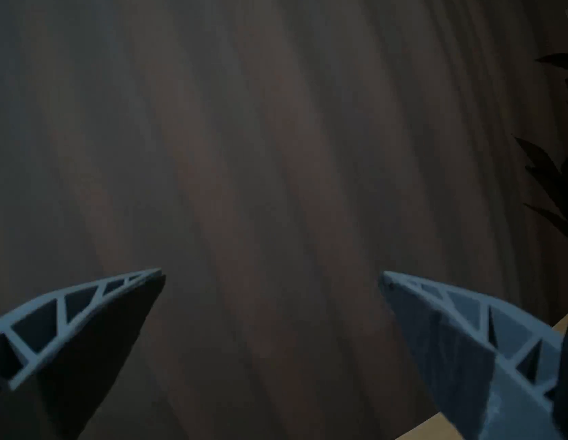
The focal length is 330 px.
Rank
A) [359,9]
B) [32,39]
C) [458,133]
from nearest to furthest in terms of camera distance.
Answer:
[32,39] → [359,9] → [458,133]

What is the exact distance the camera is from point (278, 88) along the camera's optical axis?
698mm

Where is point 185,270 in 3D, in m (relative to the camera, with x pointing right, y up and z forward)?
(-0.214, -0.113, 0.721)

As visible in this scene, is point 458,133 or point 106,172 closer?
point 106,172

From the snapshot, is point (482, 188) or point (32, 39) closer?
point (32, 39)

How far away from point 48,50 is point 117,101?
0.601 ft

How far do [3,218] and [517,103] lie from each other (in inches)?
51.36

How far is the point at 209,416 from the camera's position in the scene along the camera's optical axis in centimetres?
79.3

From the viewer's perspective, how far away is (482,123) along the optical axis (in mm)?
831

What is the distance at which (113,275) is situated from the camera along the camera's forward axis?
2.254ft

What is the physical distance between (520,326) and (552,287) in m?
1.231

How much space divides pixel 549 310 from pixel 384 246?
67.6 centimetres

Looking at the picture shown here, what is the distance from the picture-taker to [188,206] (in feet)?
2.295

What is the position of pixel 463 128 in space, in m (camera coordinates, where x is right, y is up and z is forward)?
(0.466, 0.229, 0.814)

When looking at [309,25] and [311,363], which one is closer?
[309,25]

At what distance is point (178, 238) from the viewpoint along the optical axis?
0.707 m

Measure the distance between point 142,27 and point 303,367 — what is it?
0.863 m

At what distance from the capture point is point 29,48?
0.566m

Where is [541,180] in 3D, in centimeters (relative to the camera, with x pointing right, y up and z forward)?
(64.4, 8.8, 76.3)

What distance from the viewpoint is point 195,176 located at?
0.693m

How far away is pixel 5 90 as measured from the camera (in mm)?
568

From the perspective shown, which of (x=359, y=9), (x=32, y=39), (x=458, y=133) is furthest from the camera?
(x=458, y=133)

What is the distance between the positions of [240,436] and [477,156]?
941 mm
